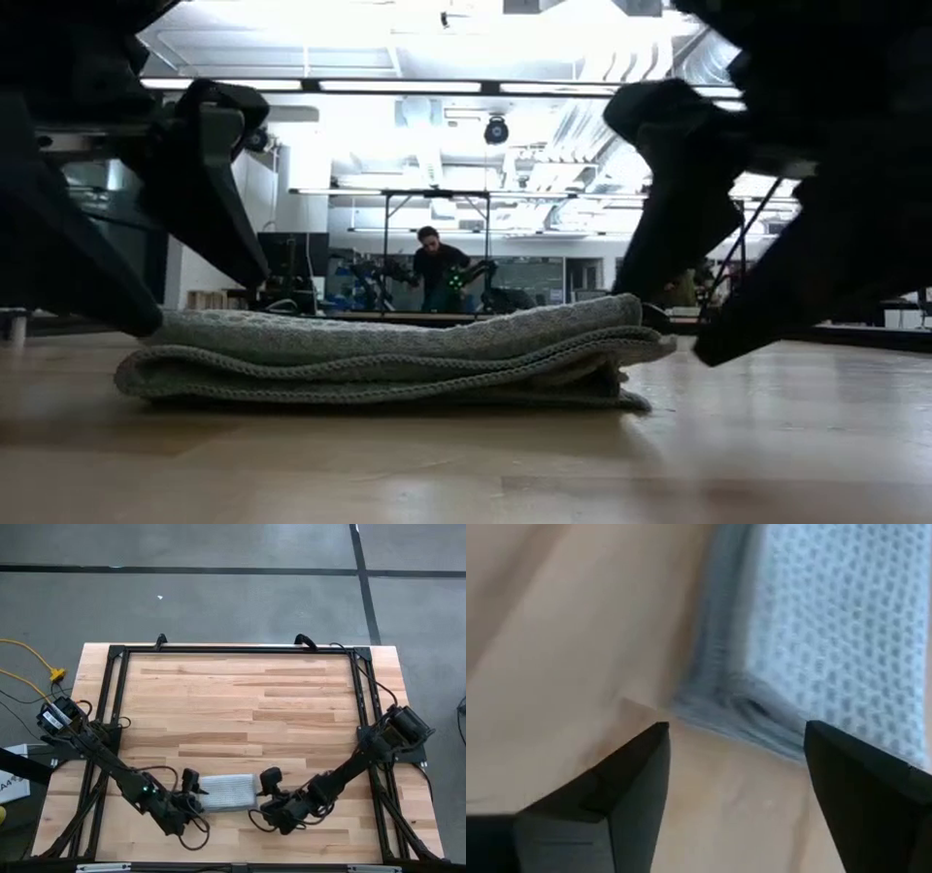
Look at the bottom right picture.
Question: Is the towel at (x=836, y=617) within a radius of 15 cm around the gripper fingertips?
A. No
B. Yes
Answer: B

